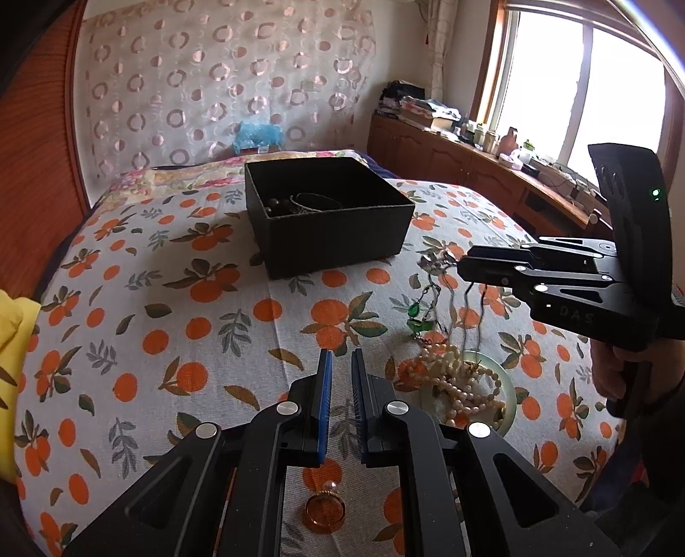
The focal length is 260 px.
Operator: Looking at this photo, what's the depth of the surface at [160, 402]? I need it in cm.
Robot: 12.0 centimetres.
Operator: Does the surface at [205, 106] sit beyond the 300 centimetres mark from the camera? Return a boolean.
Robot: False
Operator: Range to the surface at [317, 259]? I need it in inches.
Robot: 8.2 inches.
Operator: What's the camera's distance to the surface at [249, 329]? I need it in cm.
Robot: 16.9 centimetres.
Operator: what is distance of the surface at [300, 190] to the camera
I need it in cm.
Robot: 28.0 centimetres.
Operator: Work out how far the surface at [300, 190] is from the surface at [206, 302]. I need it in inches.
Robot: 6.6 inches.
